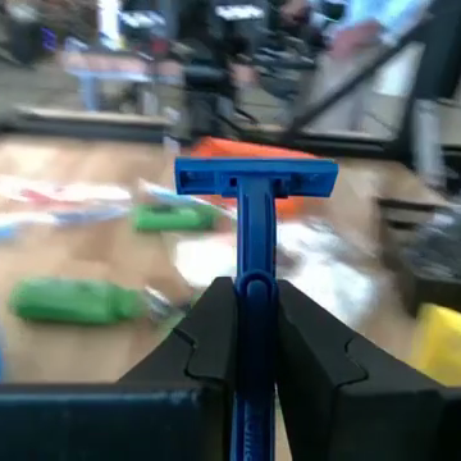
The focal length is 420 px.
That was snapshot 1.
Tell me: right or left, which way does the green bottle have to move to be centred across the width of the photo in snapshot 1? Right
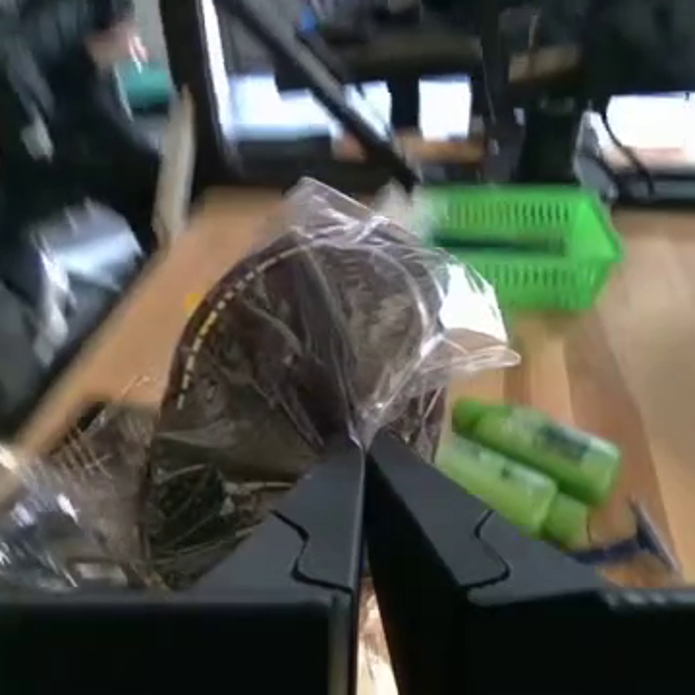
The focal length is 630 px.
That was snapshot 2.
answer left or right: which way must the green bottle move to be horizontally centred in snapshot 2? Left
